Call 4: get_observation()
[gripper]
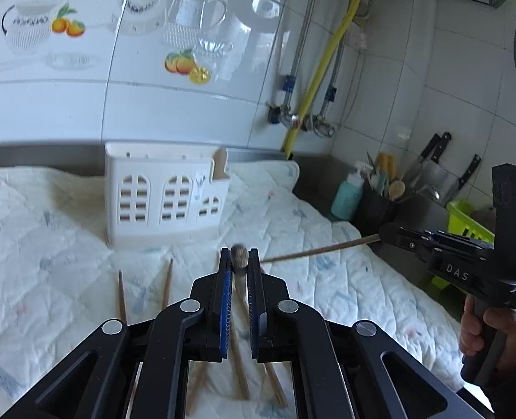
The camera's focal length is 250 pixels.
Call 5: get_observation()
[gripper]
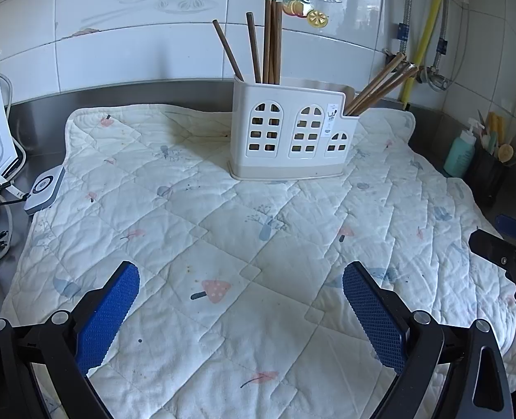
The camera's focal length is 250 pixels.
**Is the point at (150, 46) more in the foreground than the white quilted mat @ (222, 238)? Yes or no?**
no

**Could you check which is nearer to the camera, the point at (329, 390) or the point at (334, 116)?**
the point at (329, 390)

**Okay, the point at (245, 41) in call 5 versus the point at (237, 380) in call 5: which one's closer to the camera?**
the point at (237, 380) in call 5

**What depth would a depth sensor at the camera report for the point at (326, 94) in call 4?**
23.4 inches

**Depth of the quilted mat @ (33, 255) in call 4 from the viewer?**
9.5 inches

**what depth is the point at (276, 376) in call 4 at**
9.0 inches

